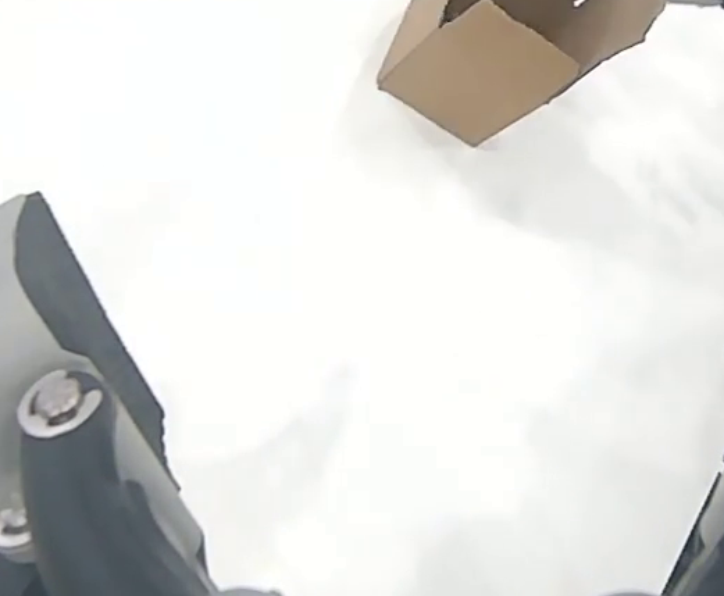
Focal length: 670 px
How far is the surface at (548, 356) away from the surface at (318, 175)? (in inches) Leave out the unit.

7.6

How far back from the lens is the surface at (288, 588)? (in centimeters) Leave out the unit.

35.3

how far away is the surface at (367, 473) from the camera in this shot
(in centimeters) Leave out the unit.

37.9

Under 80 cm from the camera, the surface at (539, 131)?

yes

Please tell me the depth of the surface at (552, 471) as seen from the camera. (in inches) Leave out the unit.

16.9

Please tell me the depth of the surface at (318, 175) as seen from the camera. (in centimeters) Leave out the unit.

39.4

